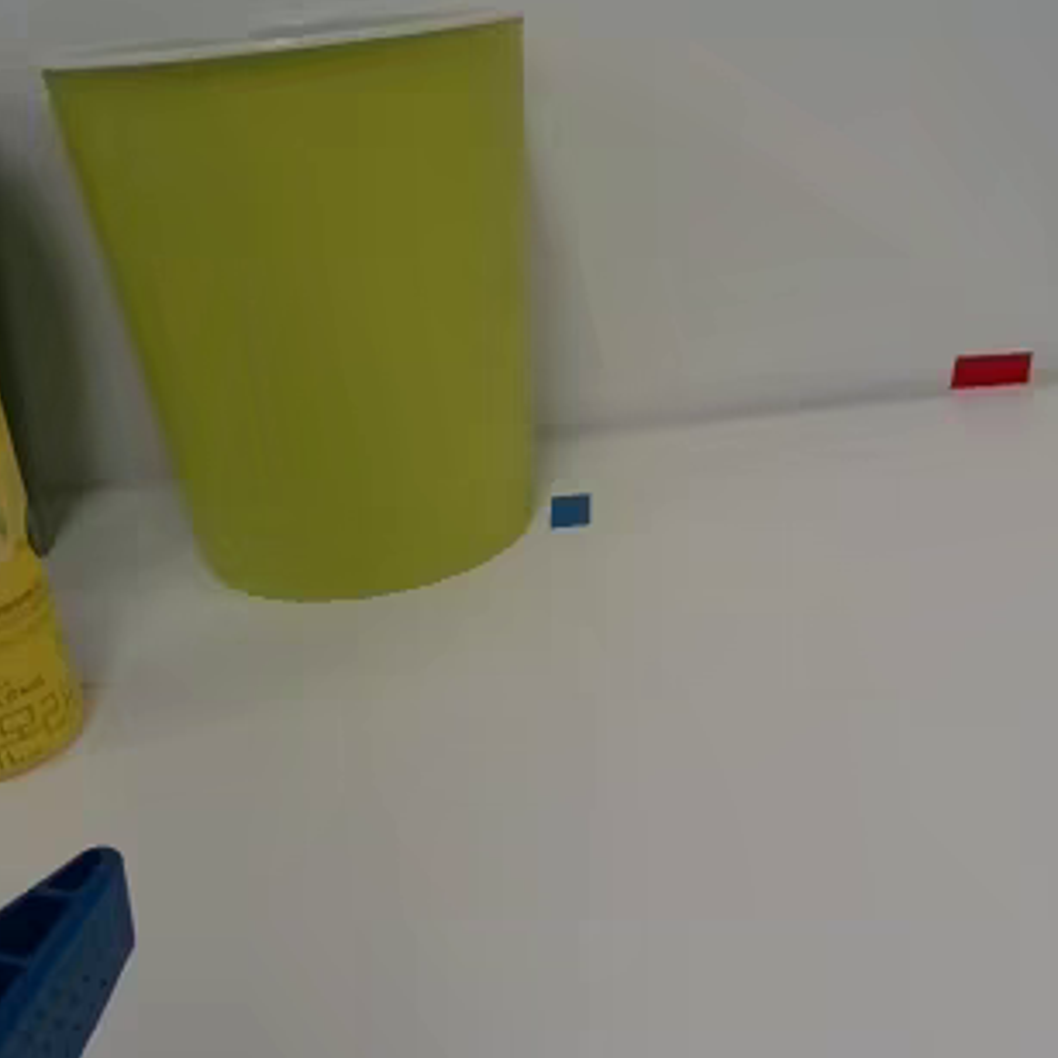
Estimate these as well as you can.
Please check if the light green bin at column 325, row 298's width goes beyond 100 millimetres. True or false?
True
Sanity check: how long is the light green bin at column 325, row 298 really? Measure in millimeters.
230
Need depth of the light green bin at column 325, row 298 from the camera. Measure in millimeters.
523
